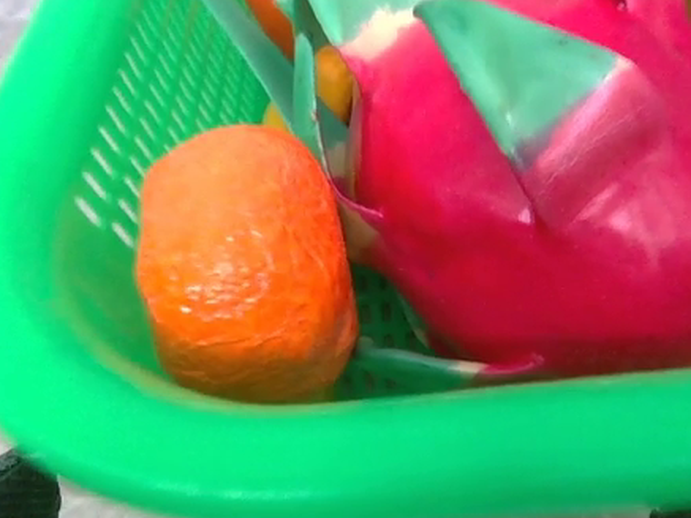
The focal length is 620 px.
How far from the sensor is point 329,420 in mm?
80

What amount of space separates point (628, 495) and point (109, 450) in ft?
0.21

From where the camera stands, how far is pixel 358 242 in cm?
14.4

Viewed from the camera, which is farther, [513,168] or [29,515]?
[513,168]

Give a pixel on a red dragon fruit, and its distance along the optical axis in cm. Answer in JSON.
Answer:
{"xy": [565, 179], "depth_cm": 11.0}

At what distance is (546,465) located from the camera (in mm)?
72

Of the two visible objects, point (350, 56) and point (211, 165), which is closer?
point (211, 165)

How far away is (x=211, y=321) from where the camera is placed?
0.10 m

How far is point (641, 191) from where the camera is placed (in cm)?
11.1

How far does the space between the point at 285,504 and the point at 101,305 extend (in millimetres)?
57

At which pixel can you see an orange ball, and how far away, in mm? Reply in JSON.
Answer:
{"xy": [249, 261], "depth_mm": 107}

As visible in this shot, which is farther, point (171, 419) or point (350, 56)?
point (350, 56)

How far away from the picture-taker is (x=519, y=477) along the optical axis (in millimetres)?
72

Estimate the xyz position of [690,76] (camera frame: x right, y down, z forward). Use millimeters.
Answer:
(68, -36, 121)

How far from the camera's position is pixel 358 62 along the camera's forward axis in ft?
0.46

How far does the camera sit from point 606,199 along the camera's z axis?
4.41 inches

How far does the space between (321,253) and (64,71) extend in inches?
2.88

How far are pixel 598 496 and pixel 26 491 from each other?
7.5 cm

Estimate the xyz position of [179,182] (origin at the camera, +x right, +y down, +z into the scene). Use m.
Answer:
(-0.031, -0.014, 0.117)
